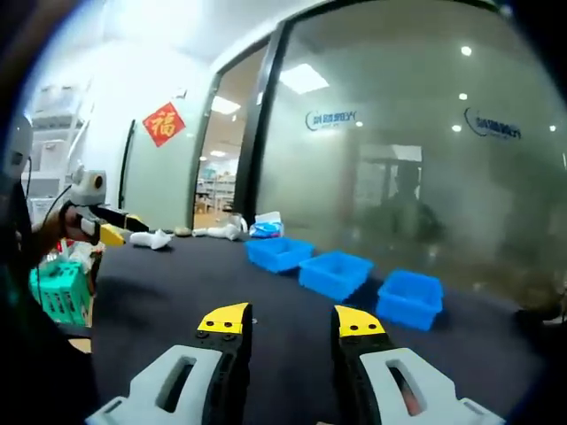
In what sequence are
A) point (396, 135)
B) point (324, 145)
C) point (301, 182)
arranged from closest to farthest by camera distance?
point (396, 135), point (324, 145), point (301, 182)

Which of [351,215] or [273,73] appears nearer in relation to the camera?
[351,215]

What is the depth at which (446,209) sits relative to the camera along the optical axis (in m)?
0.417

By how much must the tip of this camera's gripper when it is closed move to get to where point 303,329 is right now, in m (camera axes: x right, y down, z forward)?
(0.004, 0.106, 0.109)

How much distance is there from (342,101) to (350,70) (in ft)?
0.569

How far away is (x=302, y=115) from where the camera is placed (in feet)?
2.514

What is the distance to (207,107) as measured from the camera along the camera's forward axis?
59.27 inches

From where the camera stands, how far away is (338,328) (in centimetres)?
7.9

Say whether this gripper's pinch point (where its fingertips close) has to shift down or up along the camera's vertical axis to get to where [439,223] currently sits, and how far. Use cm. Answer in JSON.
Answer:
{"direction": "up", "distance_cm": 4.0}

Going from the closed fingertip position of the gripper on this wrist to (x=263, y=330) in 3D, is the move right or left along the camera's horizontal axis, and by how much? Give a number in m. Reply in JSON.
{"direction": "left", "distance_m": 0.051}

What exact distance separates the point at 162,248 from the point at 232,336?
0.510m

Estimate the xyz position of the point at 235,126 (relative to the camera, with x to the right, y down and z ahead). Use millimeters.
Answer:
(-450, -724, 1299)

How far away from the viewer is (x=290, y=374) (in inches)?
5.89

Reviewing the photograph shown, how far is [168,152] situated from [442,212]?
1914mm

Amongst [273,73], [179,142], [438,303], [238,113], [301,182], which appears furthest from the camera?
[179,142]

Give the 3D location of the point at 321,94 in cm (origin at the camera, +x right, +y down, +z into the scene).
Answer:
(12.7, -55.2, 69.6)

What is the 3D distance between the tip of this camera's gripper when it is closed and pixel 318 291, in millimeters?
256

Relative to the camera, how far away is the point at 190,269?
0.365 meters

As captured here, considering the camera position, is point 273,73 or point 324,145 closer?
point 324,145

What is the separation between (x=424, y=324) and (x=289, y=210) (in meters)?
0.688

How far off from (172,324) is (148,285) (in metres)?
0.123

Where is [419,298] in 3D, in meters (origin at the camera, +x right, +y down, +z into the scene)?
(0.292, 0.186, 0.330)

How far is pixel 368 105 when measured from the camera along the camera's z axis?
0.563 m

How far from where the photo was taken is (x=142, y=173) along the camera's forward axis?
48.27 inches

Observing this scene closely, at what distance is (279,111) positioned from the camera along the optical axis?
2.844 ft

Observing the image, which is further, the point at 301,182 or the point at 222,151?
the point at 222,151

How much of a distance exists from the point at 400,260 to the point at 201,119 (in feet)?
6.312
